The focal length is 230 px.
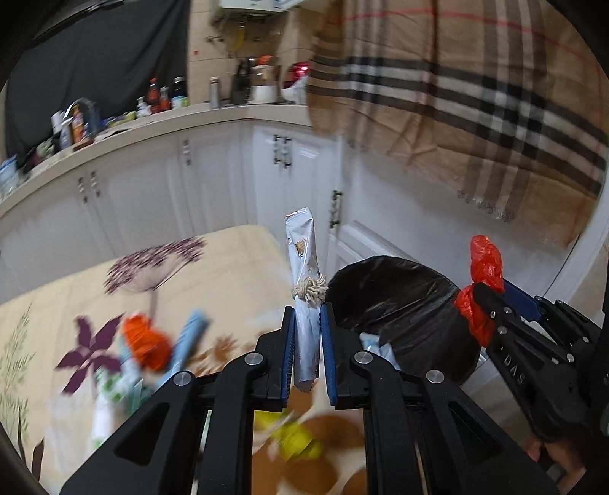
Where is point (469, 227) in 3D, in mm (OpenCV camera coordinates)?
(298, -51, 352)

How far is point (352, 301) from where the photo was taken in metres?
0.429

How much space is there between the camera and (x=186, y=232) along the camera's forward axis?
3.421ft

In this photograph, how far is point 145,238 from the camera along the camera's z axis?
0.912 metres

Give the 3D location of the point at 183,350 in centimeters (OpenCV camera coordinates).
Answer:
(-11.2, 8.5, 17.7)

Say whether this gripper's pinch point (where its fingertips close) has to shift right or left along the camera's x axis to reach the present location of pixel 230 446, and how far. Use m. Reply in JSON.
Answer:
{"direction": "left", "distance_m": 0.018}

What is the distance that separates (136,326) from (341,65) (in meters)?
0.581

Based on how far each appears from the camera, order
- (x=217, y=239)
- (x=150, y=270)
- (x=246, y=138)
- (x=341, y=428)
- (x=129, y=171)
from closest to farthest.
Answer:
(x=341, y=428)
(x=150, y=270)
(x=217, y=239)
(x=129, y=171)
(x=246, y=138)

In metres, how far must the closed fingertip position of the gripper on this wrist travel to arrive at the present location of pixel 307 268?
0.028

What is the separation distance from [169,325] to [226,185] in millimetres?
959

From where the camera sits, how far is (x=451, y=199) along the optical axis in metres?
0.366

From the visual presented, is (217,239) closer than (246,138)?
Yes

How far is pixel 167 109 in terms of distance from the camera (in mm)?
1060

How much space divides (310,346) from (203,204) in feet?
3.551

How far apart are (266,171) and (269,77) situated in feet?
1.876

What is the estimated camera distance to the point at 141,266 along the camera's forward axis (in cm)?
27.4

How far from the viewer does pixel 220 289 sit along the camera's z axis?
0.254 m

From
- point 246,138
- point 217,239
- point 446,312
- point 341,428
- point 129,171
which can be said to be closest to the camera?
point 341,428

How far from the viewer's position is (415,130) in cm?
31.5

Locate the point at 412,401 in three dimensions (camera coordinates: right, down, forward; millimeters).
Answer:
(35, 48, 61)

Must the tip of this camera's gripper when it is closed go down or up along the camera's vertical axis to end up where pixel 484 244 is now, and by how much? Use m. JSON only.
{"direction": "up", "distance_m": 0.044}

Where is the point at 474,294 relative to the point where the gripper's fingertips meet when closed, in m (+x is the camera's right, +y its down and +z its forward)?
(0.135, -0.003, 0.021)

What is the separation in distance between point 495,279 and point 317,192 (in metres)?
0.620

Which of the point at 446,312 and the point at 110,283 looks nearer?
the point at 110,283

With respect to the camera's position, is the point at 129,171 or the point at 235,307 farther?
the point at 129,171

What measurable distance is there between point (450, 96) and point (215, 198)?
104.1 cm

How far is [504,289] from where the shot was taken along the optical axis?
143 millimetres
